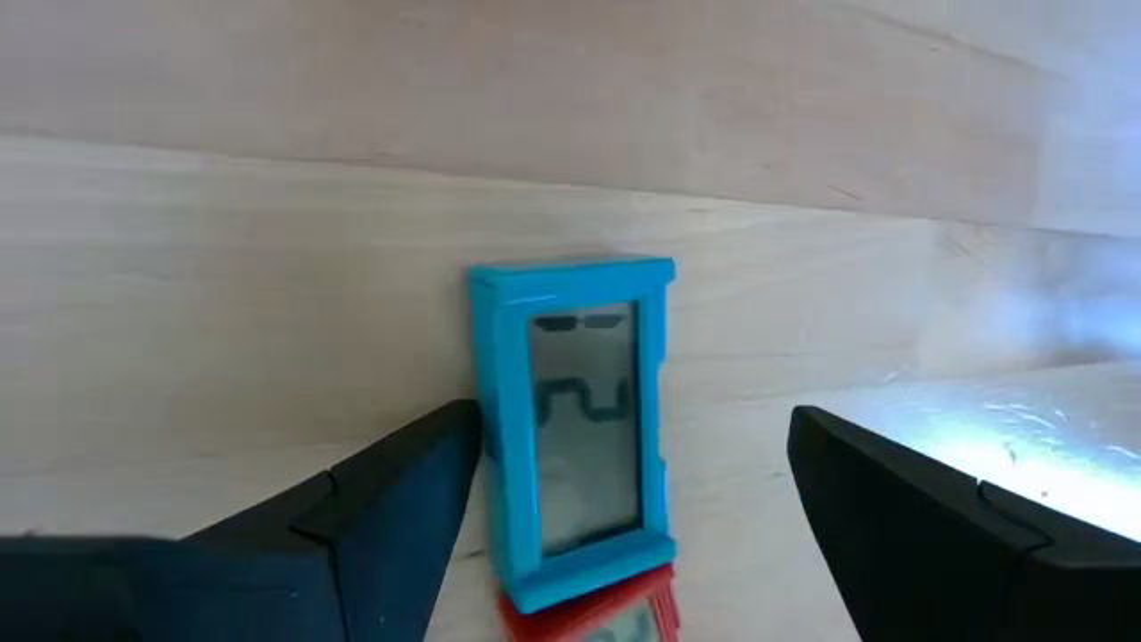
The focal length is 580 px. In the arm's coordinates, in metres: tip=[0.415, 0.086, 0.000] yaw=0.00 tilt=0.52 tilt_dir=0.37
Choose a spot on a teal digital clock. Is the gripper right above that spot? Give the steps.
Teal digital clock: pixel (580, 419)
Spot straight below the gripper: (629, 427)
Gap right in the picture ≈ -0.012 m
Gap up in the picture ≈ 0.004 m
Picture right, in the arm's axes = (cos(yaw), sin(yaw)) = (cos(0.00), sin(0.00)) = (1.000, 0.000)
Picture up, in the arm's axes = (-sin(yaw), cos(yaw)) = (0.000, 1.000)
Move = gap right · picture right + gap up · picture up = -0.012 · (1.000, 0.000) + 0.004 · (0.000, 1.000) = (-0.012, 0.004) m
Target = tip + move = (0.415, 0.086) + (-0.012, 0.004) = (0.403, 0.090) m
Distance to move = √((-0.012)² + 0.004²) = 0.013 m
Lined up (within 0.02 m)? 0.013 < 0.02, so yes
